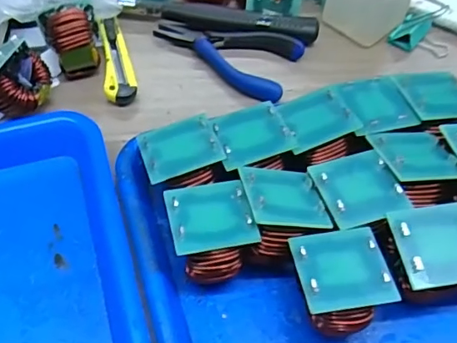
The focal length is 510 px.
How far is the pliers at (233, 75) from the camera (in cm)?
42.1
